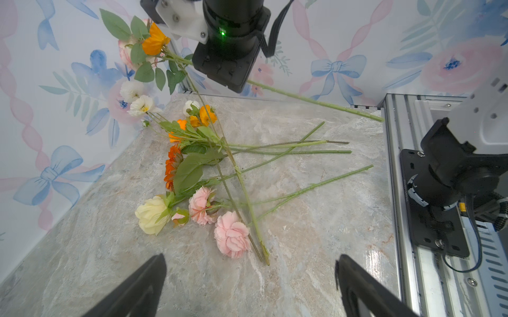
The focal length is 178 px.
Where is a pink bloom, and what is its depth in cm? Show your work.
Position in the image: (232, 237)
Edges: (219, 216), (242, 252)
Span in pixels = √((242 − 219)² + (252 − 216)²) = 43 px
Physical span ≈ 7.3 cm
Distance from the camera = focal length × physical span ÷ span in pixels = 178 × 7.3 ÷ 43 = 30.2 cm
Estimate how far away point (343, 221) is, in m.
0.34
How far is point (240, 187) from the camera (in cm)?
41.4
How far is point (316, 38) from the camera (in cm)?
48.5
